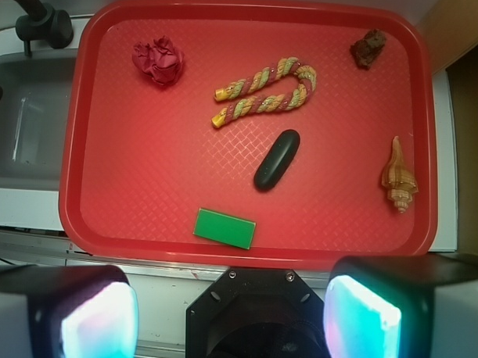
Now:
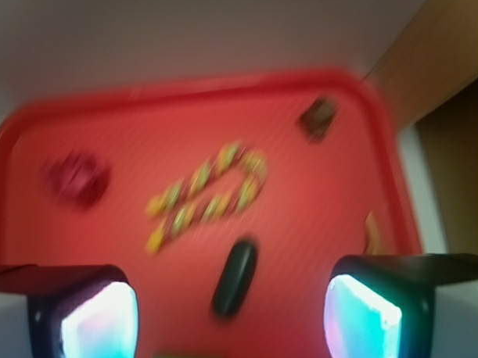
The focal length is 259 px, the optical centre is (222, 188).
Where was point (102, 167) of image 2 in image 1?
[181, 57]
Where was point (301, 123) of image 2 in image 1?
[352, 51]
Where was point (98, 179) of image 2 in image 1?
[178, 66]
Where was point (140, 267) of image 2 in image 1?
[201, 140]
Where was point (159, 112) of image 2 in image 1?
[235, 22]
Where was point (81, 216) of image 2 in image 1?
[159, 94]
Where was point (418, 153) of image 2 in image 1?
[446, 98]
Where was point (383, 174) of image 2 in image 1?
[414, 106]
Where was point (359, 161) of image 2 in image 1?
[395, 92]
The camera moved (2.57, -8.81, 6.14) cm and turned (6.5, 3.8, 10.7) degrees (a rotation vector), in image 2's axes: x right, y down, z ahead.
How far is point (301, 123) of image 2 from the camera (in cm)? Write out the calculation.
Match in image 1: (352, 51)
Lens distortion: too large to triangulate
Depth: about 27.1 cm
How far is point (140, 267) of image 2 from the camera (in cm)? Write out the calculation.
Match in image 1: (201, 140)
Lens distortion: small
Corrected for the turn = (201, 140) rotated by (-6.5, -3.8, -10.7) degrees = (178, 176)
Parallax in y = 176 - 267 = -91 px
Pixels from centre = 176 - 188 = -12 px
Depth = (focal length * move down - pixels from centre * move ahead) / parallax = (259 * (-8.81) - (-12) * 6.14) / (-91) = (-2281.79 - (-73.68)) / (-91) = -2208.11 / (-91) = 24.3 cm
